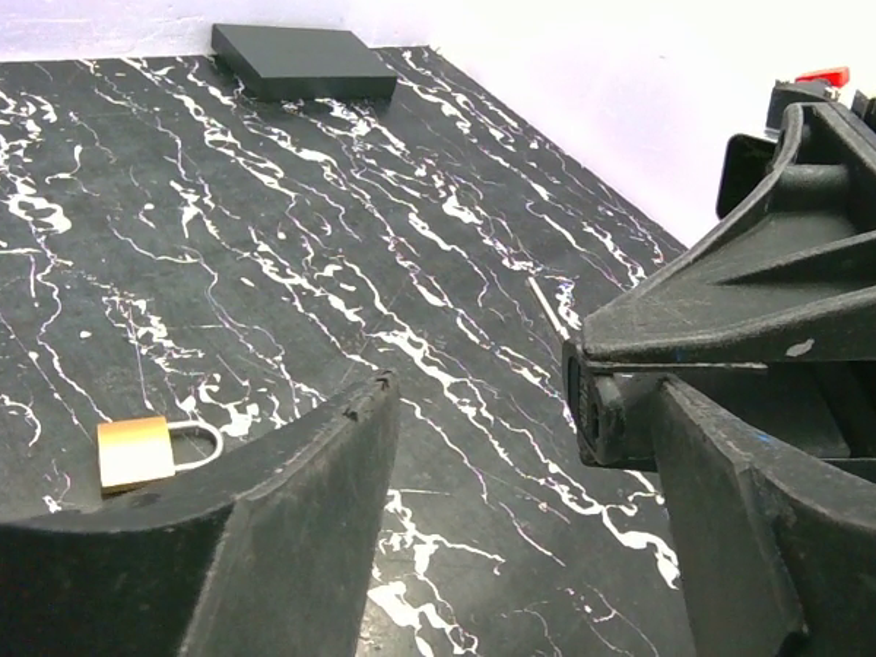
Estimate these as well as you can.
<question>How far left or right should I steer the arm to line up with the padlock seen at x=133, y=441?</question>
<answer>It's 19.9 centimeters left.</answer>
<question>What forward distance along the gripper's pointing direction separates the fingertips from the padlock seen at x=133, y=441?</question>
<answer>6.9 centimeters in the pointing direction.</answer>
